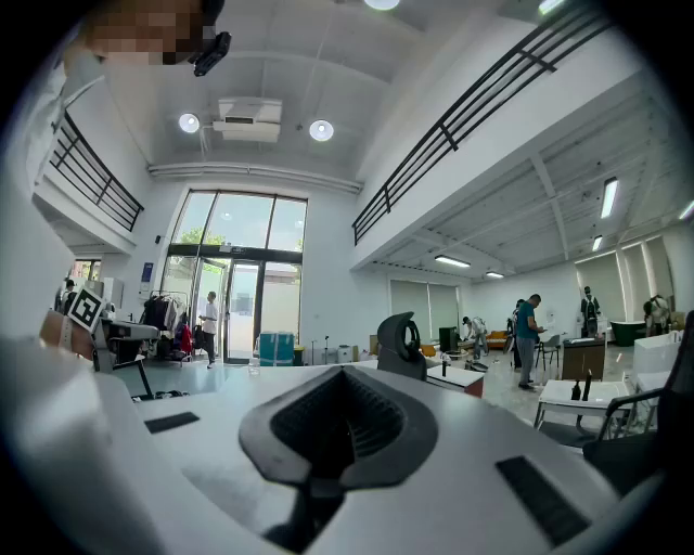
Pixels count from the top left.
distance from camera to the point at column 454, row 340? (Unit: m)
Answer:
3.88 m
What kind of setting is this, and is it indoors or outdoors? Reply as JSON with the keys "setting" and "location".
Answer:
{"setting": "large open workspace with a high ceiling", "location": "indoors"}
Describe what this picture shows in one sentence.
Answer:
A fisheye view from a gripper shows a bright, white-walled hall with tall glass doors, upper railings, tables, chairs and several people standing around.
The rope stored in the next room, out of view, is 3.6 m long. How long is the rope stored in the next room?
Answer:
3.6 m long
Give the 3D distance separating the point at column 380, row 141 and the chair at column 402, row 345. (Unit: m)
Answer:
4.05 m
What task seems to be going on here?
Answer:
A hand-held gripper or robot wrist seems to be held over a pale surface, but no particular task is clear.
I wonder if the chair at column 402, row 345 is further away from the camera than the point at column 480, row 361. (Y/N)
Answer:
N
